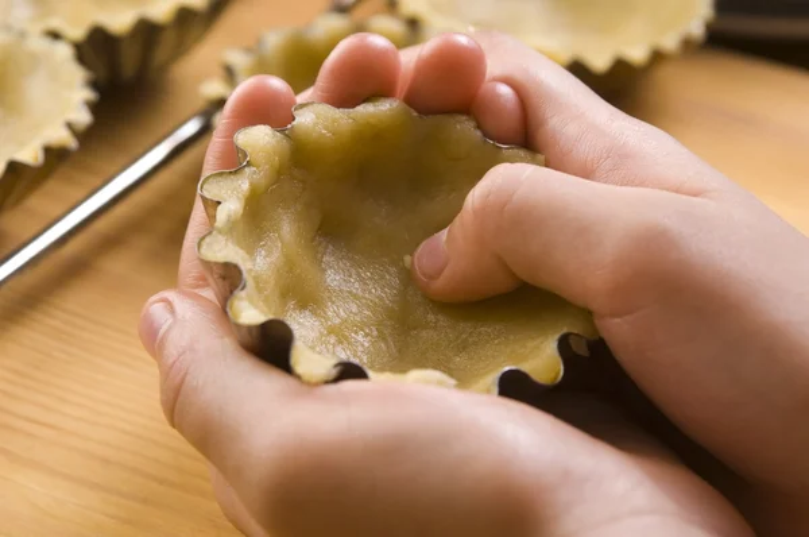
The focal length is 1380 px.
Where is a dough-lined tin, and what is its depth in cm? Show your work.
Location: (357, 247)
Opposite edges: (220, 172), (560, 366)
Span in the image = √((560 − 220)² + (366 − 172)²) = 391 px
Physical span ≈ 8.2 cm
Depth = focal length × physical span / span in the image = 1380 × 8.2 / 391 = 28.9 cm
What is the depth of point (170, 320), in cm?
26.6
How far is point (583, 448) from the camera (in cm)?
23.9
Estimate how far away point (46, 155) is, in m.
0.36
